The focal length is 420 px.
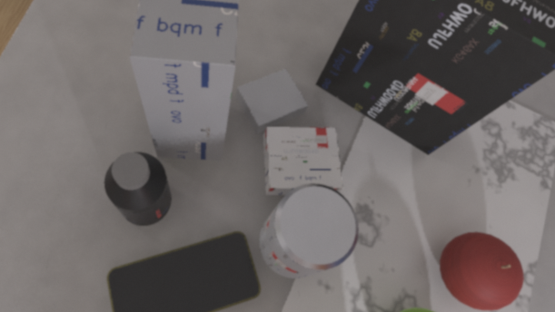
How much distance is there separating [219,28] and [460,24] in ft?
0.665

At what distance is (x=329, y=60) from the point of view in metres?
0.485

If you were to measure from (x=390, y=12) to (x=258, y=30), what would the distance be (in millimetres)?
222

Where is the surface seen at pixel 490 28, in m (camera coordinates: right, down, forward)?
(0.171, -0.103, 0.343)

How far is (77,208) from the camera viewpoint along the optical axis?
1.456ft

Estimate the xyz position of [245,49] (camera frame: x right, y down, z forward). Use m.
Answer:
(-0.042, -0.141, 0.545)

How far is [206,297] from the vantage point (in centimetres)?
43.0

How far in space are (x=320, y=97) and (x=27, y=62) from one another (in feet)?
1.184

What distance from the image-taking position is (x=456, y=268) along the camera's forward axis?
437 mm

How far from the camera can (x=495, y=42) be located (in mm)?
351

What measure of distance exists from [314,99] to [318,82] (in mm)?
22

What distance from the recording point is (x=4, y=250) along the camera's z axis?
418 millimetres

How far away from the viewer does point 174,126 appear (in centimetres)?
39.5

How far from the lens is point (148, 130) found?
0.486 metres

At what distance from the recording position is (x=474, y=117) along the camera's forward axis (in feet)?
1.429

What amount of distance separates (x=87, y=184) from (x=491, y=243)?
1.389 ft

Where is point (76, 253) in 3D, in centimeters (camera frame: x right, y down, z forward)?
(-20.6, 9.9, 42.9)
